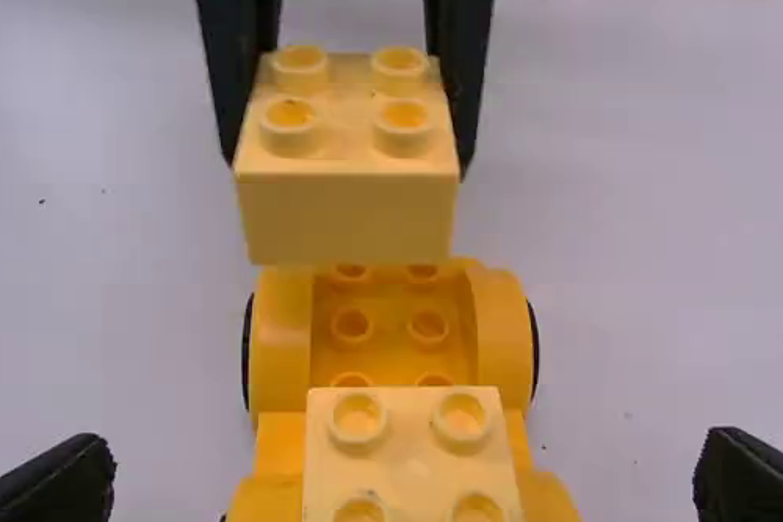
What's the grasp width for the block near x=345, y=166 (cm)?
Maybe 3.2 cm.
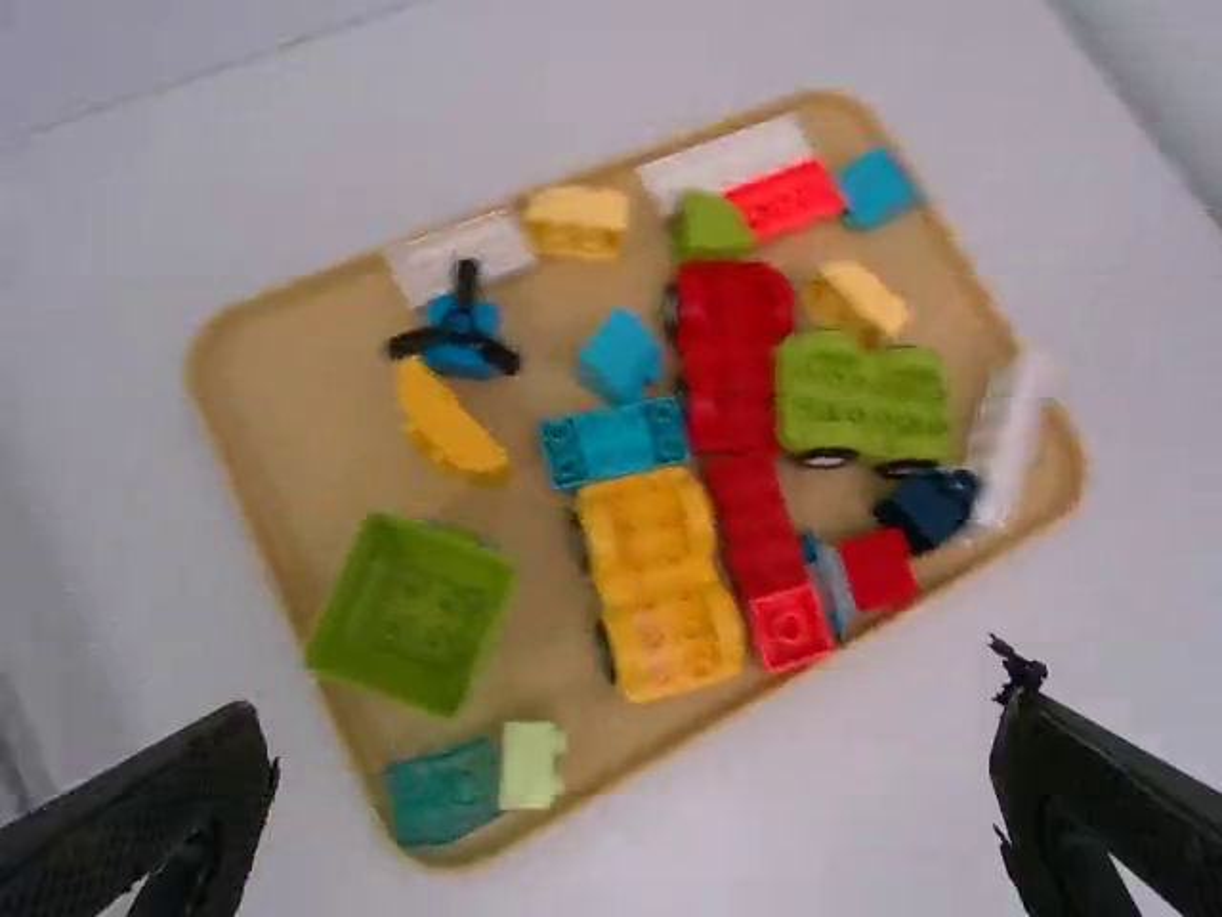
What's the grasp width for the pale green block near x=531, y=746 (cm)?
Maybe 2.1 cm.
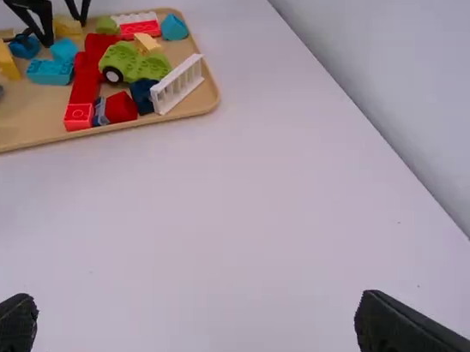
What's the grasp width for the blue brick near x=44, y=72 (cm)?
Maybe 3.4 cm.
